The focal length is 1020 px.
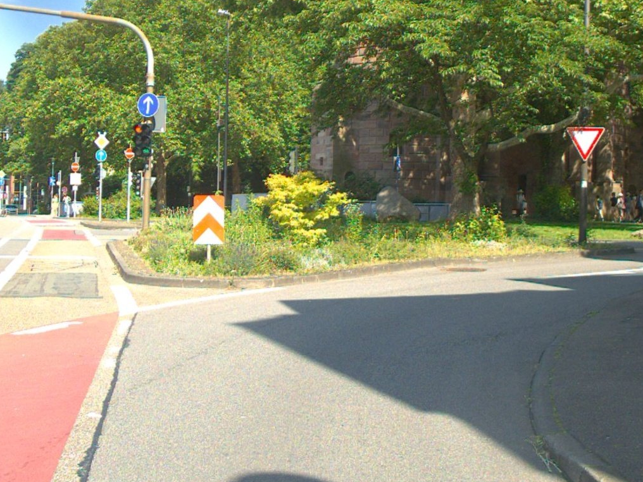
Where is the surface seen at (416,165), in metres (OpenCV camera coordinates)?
(5.56, -4.28, 61.14)

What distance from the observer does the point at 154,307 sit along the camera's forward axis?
1308cm

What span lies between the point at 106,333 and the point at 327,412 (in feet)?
13.6

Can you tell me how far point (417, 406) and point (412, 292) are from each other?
794cm

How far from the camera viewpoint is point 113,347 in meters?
9.86

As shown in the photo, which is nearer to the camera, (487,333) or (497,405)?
(497,405)

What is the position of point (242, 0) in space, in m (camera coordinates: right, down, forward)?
(-3.08, -8.91, 39.30)

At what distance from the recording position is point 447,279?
684 inches

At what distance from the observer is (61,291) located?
48.9 ft

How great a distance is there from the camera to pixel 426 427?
6993 mm

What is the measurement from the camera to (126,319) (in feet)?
39.3

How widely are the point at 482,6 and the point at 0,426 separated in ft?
51.0

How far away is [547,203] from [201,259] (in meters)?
37.6

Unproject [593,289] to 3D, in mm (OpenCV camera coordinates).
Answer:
(4126, 694, 16039)

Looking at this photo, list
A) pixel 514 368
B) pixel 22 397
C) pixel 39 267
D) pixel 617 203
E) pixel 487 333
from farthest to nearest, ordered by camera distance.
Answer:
pixel 617 203
pixel 39 267
pixel 487 333
pixel 514 368
pixel 22 397

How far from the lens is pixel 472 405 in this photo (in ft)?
25.3

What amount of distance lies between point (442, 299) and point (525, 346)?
4203mm

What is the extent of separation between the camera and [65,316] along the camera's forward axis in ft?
40.0

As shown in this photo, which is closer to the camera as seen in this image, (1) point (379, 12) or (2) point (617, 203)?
(1) point (379, 12)

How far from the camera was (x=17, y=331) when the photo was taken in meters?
10.8

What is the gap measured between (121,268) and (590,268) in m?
8.65

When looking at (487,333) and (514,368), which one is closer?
(514,368)

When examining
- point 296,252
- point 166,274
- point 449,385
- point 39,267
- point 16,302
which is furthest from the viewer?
point 39,267
